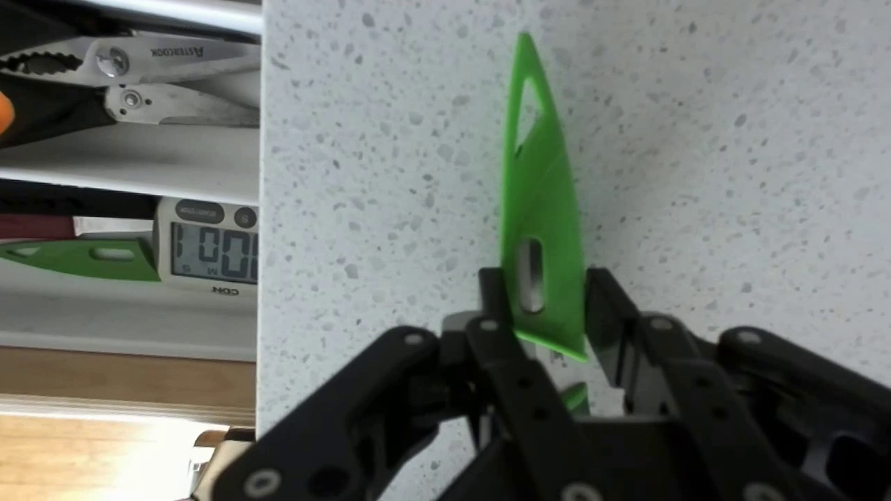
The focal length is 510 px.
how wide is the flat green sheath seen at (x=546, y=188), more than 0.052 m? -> nope
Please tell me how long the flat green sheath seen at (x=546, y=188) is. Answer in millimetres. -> about 91 mm
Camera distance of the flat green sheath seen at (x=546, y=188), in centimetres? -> about 14.9 cm
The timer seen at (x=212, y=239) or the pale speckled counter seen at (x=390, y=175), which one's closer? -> the pale speckled counter
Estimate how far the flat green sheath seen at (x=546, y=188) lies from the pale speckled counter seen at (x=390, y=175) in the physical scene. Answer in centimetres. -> about 5.1 cm
